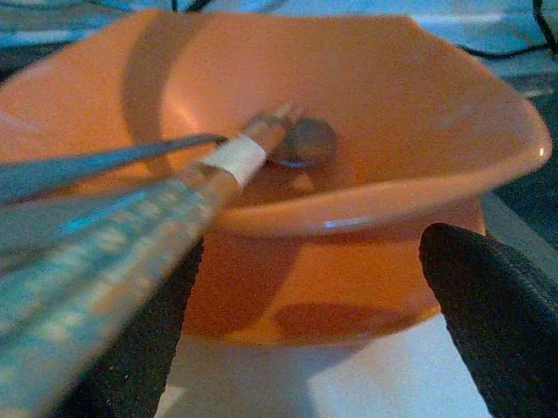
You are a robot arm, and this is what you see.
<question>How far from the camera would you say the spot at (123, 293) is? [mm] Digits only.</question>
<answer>58</answer>
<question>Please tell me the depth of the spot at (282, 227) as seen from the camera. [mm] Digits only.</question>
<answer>70</answer>
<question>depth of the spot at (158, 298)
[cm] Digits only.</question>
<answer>7.2</answer>
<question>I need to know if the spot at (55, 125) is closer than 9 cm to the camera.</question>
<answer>no</answer>
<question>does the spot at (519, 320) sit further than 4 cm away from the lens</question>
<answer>yes</answer>
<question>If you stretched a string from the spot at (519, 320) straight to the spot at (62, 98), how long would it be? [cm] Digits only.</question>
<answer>15.1</answer>
